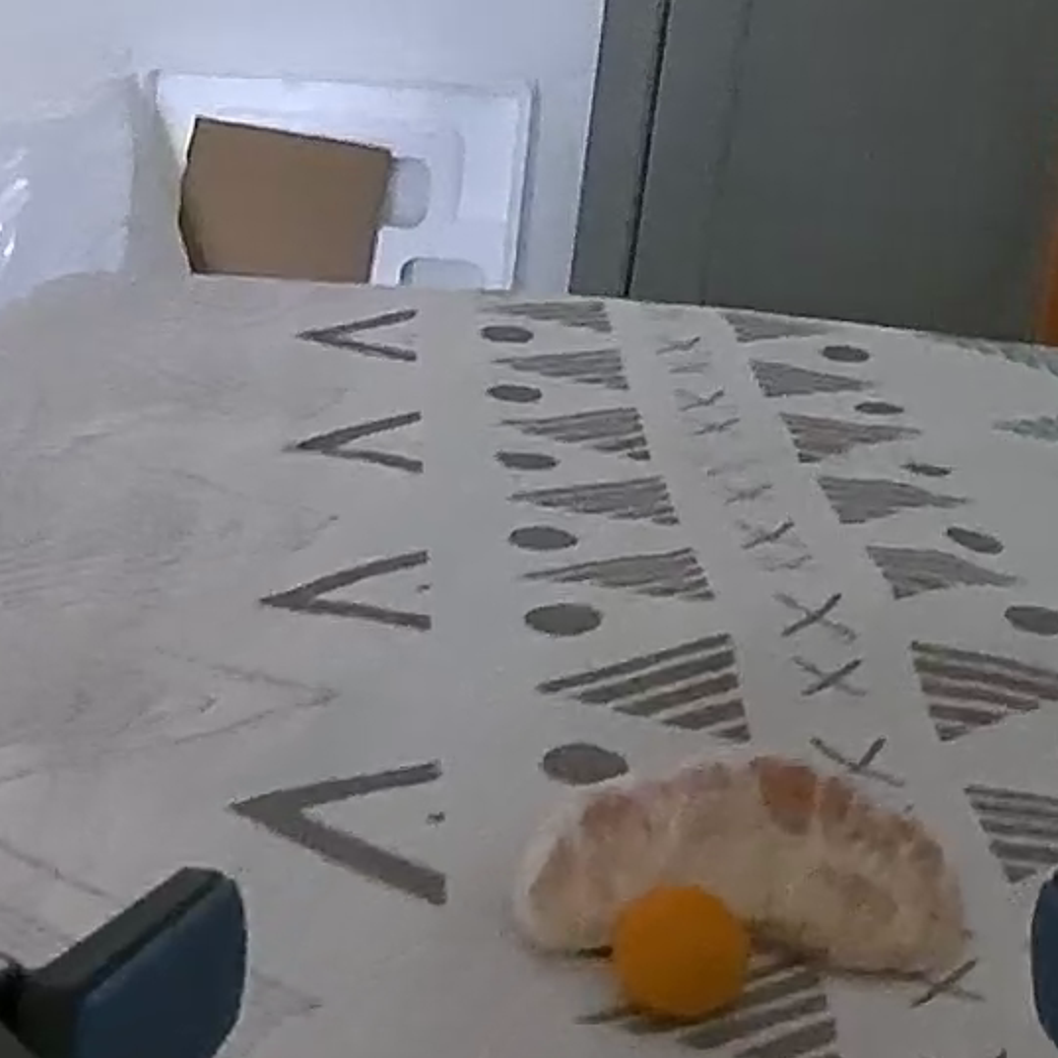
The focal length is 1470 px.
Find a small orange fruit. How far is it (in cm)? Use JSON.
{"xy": [680, 948], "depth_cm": 25.4}
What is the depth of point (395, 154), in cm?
168.4
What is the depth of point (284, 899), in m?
0.267
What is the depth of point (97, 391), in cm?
44.8
